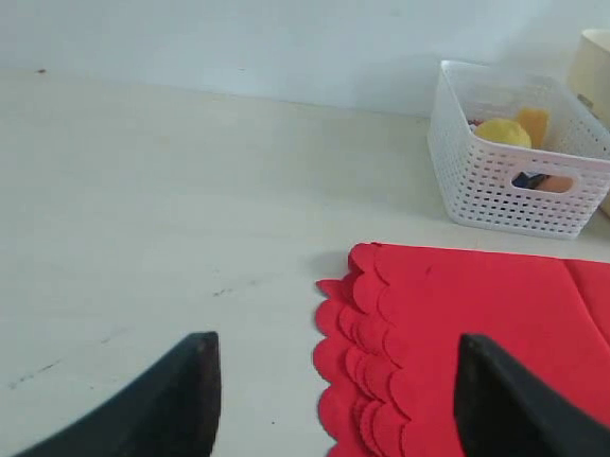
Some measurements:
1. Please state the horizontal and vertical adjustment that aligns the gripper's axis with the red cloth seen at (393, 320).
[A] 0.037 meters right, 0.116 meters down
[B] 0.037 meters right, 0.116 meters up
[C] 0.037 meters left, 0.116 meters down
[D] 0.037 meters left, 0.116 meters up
A
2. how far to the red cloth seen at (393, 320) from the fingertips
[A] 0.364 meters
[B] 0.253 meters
B
